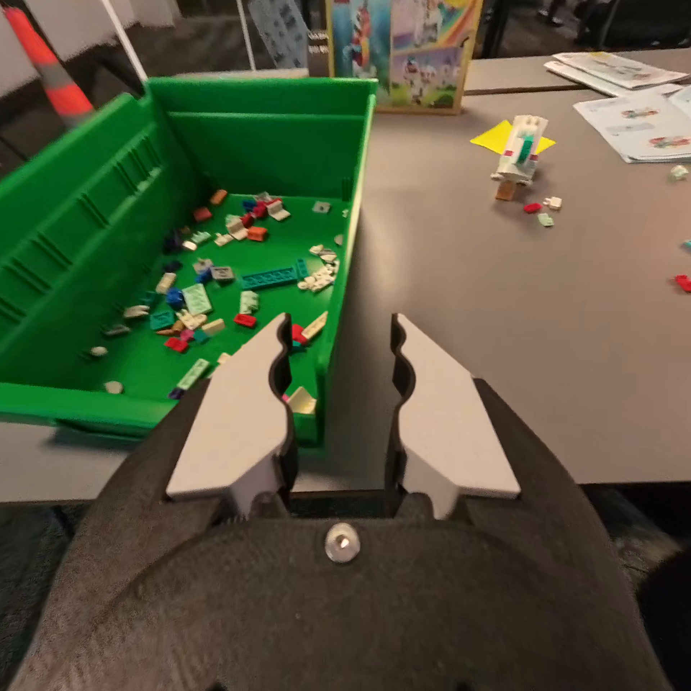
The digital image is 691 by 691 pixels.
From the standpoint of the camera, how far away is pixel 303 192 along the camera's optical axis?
32.7 centimetres

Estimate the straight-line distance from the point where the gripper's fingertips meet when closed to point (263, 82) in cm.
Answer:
24.8

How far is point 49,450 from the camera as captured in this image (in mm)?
188

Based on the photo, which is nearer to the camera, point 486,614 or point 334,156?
point 486,614

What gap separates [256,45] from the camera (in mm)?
2710

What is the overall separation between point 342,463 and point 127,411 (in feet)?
0.38

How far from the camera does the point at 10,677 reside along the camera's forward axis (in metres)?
0.60

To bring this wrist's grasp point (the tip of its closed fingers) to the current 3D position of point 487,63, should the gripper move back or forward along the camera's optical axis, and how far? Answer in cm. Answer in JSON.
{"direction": "forward", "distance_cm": 40.3}

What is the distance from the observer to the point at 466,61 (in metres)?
0.39

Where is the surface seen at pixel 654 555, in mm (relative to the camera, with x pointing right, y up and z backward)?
(246, -167, -231)

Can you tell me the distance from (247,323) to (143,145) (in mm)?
193

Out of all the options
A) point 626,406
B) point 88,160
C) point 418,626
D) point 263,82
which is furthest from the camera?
point 263,82

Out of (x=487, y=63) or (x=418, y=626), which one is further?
(x=487, y=63)

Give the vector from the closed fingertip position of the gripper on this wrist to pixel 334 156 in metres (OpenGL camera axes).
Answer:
(-0.012, 0.177, -0.141)

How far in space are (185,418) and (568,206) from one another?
40.1 cm

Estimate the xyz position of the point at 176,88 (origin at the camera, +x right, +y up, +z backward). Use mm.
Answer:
(-153, 232, -262)

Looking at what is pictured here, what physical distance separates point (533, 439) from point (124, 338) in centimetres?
27.4

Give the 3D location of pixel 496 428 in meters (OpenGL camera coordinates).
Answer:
(0.040, -0.022, -0.076)

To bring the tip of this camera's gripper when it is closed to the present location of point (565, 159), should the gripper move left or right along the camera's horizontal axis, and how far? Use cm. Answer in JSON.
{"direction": "right", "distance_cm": 27.3}

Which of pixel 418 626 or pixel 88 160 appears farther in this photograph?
pixel 88 160

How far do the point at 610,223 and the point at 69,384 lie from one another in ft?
1.62

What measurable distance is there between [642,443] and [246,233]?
0.35 m

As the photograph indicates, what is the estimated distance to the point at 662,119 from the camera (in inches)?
15.30

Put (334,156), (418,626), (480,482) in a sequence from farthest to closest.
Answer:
(334,156)
(480,482)
(418,626)

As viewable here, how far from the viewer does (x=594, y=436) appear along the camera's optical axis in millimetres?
182

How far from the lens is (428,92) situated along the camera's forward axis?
0.42 meters

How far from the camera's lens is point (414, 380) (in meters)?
0.09
